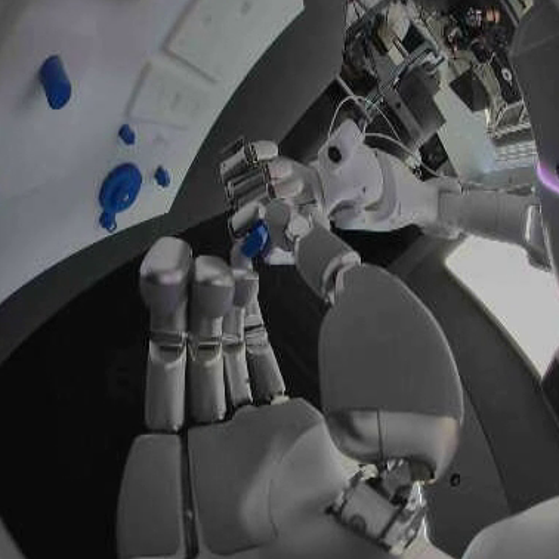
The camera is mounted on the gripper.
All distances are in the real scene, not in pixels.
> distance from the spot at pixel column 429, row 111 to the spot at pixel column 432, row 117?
3.5 centimeters
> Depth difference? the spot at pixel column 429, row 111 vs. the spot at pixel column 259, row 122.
42.6 centimeters
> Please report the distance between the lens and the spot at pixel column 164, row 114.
18.6 centimeters
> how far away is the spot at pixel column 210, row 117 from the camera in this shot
27.3 centimeters
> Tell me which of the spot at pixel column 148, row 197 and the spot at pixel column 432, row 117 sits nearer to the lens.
The spot at pixel column 148, row 197
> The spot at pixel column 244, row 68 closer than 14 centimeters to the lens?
Nope
